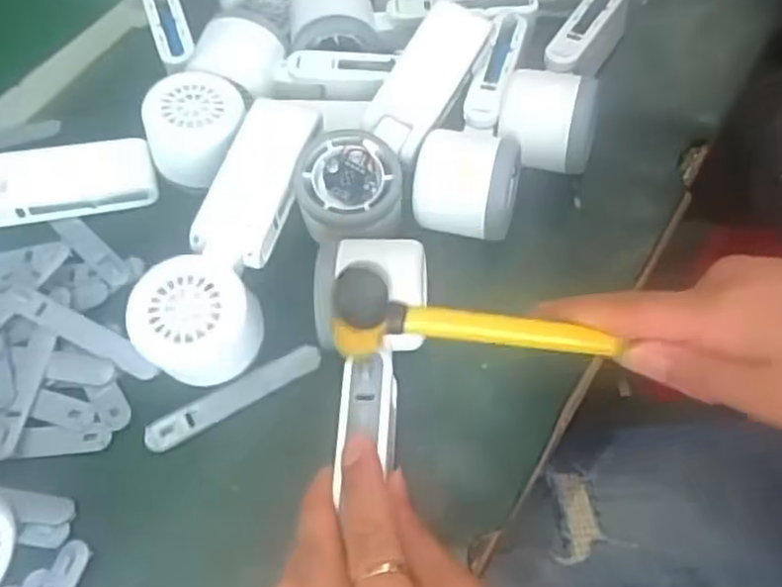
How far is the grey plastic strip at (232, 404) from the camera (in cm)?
37.8
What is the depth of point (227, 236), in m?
0.374
